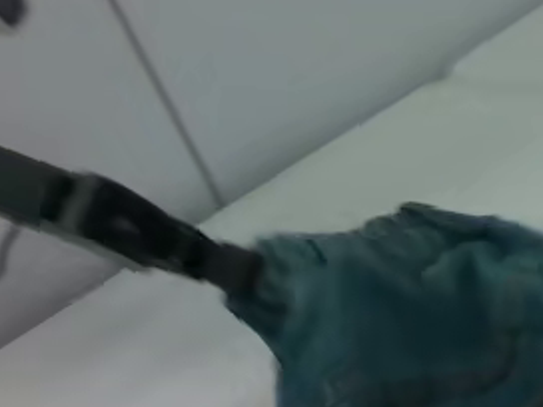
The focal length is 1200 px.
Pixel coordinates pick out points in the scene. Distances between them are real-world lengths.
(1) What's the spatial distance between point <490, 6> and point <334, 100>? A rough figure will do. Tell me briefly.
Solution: Best guess: 15 cm.
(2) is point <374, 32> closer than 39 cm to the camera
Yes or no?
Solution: no
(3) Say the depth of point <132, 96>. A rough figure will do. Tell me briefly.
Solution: Looks like 87 cm.
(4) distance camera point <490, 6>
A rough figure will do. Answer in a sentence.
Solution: Point <490, 6> sits about 96 cm away.
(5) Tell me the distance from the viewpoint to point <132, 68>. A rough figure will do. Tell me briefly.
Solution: Looks like 86 cm.
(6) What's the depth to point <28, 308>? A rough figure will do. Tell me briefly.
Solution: Maybe 88 cm.
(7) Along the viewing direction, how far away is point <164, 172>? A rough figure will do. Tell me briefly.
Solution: Close to 89 cm.
